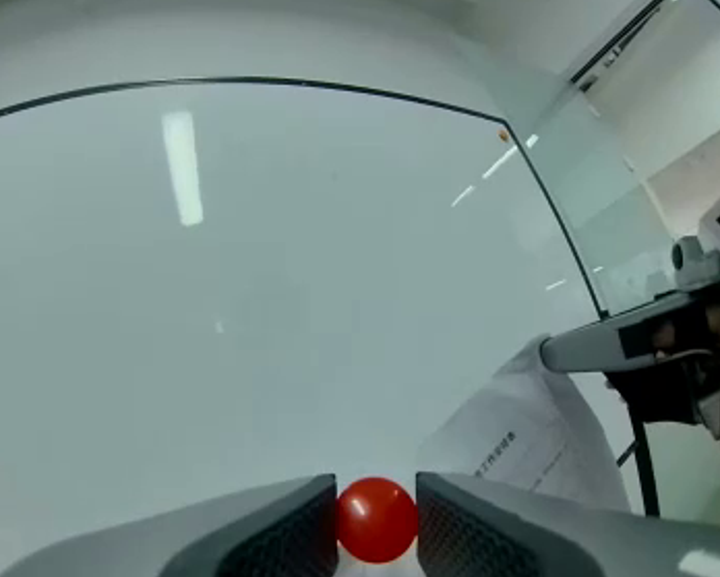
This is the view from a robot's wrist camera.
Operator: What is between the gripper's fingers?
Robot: A shiny ball
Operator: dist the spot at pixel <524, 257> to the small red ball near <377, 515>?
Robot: 0.595 metres
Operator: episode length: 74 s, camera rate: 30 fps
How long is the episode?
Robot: 74 s
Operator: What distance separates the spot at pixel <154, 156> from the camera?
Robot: 0.390 metres
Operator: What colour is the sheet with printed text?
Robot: The sheet with printed text is white.
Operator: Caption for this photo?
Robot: Gripper at work by a glossy surface
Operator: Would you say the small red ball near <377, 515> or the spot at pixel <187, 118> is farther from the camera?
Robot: The spot at pixel <187, 118>
